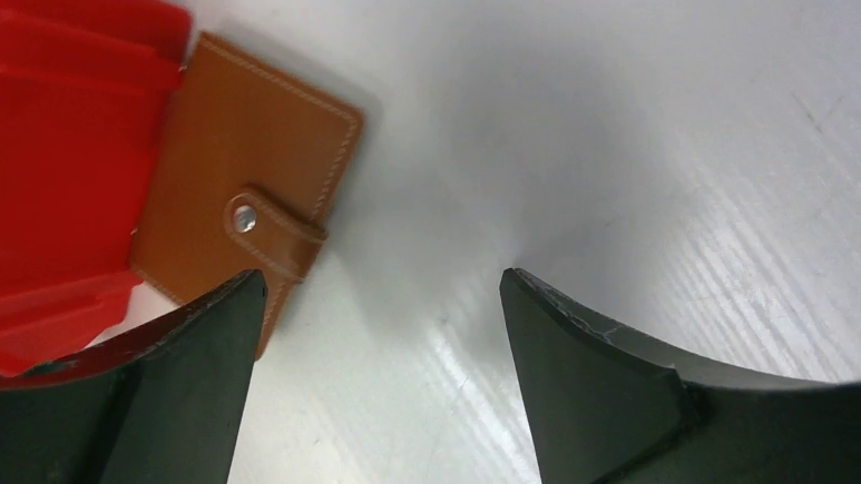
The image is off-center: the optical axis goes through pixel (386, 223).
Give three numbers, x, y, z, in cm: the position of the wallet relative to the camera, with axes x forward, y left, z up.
(17.3, 4.6, 3.2)
